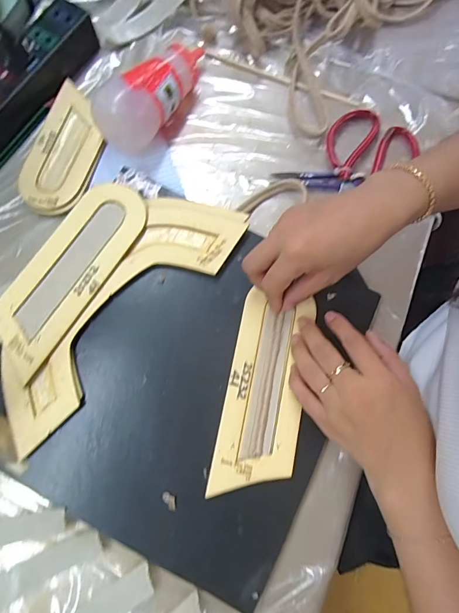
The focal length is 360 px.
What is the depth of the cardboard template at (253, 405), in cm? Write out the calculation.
Opposite edges: (254, 286), (212, 498)
True size ≈ 19.7 cm
Apparent size = √((254 − 212)² + (498 − 286)²) = 216 px
Distance = focal length × true size ÷ apparent size = 360 × 19.7 ÷ 216 = 32.8 cm
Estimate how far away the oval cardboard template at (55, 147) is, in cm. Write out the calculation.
Opposite edges: (89, 101), (35, 211)
True size ≈ 13.4 cm
Apparent size = √((89 − 35)² + (211 − 101)²) = 123 px
Distance = focal length × true size ÷ apparent size = 360 × 13.4 ÷ 123 = 39.2 cm
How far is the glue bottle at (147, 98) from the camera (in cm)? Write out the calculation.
Opposite edges: (198, 46), (116, 149)
True size ≈ 14.4 cm
Apparent size = √((198 − 116)² + (149 − 46)²) = 132 px
Distance = focal length × true size ÷ apparent size = 360 × 14.4 ÷ 132 = 39.3 cm
